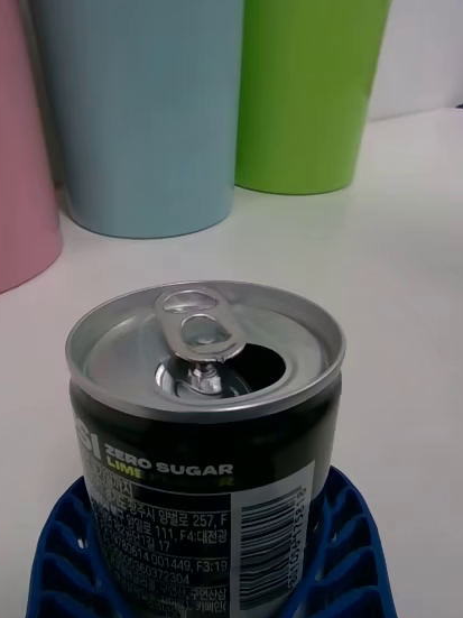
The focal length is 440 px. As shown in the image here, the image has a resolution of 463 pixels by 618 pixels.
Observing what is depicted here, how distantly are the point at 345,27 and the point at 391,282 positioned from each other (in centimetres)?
21.7

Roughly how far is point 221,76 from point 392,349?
22.0 cm

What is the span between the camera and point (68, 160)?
0.34 metres

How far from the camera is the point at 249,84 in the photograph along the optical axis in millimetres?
391

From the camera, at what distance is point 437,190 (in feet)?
1.51

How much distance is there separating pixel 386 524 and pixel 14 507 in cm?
14.1

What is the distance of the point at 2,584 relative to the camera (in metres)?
0.14

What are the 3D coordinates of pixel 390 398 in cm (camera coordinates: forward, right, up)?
(21.5, 7.7, -4.4)

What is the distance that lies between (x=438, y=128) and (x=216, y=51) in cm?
50.1

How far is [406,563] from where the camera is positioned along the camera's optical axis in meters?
0.15

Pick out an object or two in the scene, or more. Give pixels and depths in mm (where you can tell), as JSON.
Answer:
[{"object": "light blue bin", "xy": [138, 89], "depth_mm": 291}, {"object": "small dark aluminum can", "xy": [209, 435]}]

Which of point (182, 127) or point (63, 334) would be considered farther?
point (182, 127)

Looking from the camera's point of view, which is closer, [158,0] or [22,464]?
[22,464]

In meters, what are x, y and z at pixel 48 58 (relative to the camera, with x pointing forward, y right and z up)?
(0.293, -0.122, 0.167)

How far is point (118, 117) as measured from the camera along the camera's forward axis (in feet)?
0.99

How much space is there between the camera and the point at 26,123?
0.27 m

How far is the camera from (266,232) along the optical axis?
0.37 meters

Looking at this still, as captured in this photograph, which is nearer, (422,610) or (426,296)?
(422,610)
